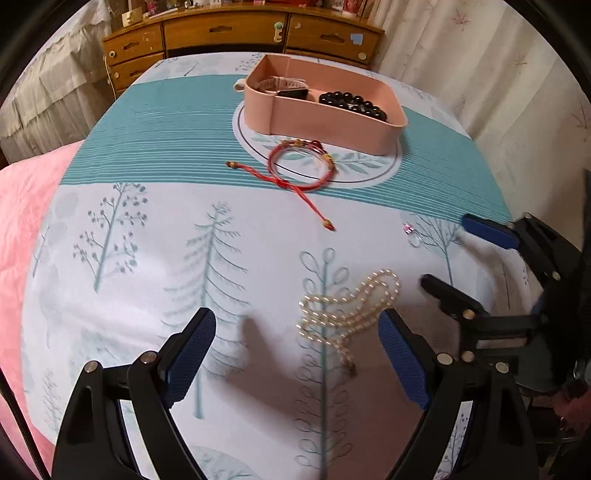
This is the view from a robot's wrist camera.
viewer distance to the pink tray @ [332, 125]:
0.195m
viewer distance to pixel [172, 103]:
0.222m
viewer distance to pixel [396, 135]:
0.199m
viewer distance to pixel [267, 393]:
0.127m
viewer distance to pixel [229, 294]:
0.149m
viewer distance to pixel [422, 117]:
0.297m
